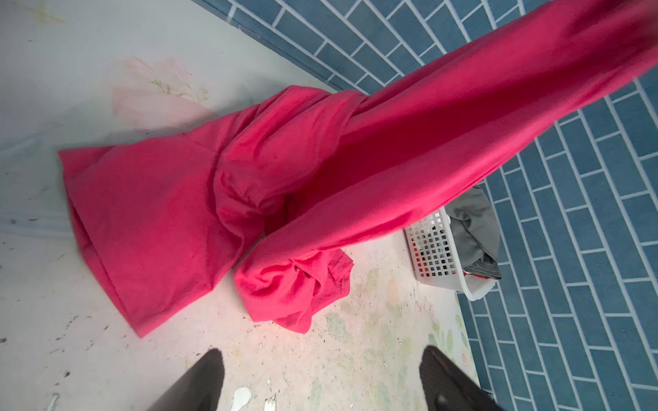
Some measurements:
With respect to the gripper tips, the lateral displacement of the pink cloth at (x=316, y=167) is 0.2cm left.
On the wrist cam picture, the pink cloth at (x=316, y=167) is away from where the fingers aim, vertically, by 2.1cm up.
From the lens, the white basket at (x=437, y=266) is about 46.7cm away.
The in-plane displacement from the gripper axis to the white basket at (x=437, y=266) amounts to 24.3cm right and 19.4cm down.
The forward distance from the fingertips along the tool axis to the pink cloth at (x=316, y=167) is 21.2cm.
